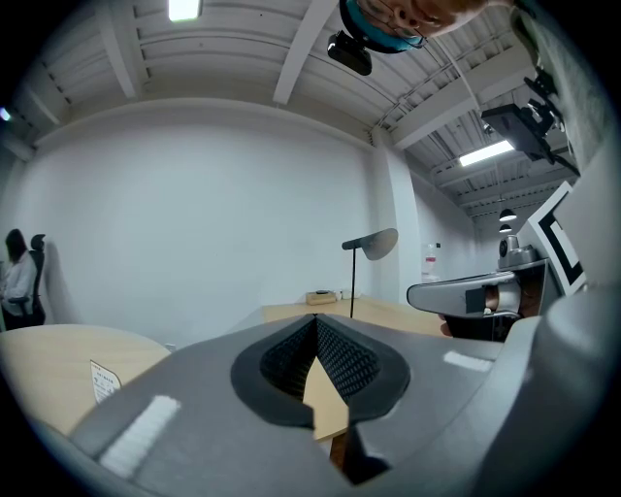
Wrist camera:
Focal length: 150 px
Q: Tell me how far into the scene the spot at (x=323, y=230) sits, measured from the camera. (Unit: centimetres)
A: Roughly 137.5 cm from the viewpoint.
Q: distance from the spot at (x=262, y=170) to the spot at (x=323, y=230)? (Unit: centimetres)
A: It's about 78.1 cm.
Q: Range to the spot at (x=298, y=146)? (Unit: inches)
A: The depth is 53.0 in.
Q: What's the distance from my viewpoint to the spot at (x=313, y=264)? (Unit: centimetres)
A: 130.3 cm.
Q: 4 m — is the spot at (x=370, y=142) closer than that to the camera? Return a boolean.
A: true
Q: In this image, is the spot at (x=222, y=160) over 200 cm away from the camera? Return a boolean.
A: false
